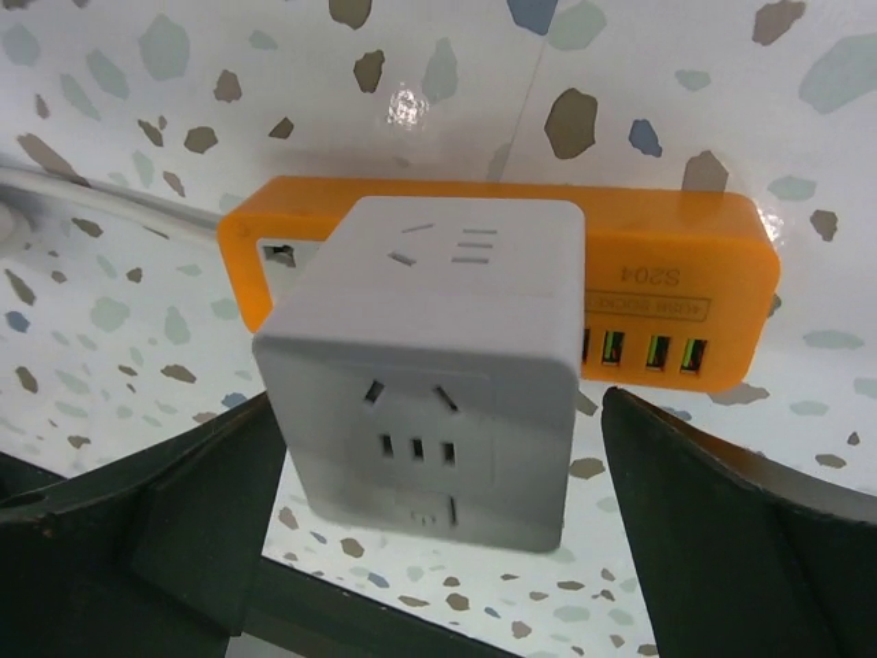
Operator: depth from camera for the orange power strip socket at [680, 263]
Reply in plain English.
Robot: Around 13.3 cm.
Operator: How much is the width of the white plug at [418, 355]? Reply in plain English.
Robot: About 5.6 cm.
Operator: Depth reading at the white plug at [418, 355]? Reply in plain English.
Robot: Around 8.9 cm.
